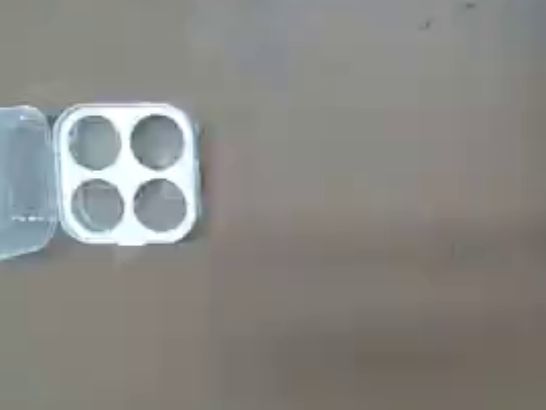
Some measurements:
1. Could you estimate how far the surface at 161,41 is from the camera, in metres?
0.594 metres or so.
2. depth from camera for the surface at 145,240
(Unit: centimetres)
Depth: 59.1 centimetres.
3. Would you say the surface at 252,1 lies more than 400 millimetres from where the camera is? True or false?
true
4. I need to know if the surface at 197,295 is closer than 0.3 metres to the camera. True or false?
false
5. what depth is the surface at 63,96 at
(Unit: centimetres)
Somewhere near 60.9 centimetres.
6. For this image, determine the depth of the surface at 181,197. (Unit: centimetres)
The depth is 60.4 centimetres.
